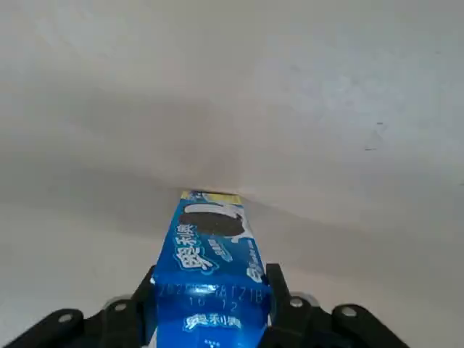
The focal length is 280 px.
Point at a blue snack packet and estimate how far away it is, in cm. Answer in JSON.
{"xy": [213, 290], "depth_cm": 12.7}
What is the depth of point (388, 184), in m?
0.302
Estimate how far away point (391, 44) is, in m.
0.264
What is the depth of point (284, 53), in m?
0.267
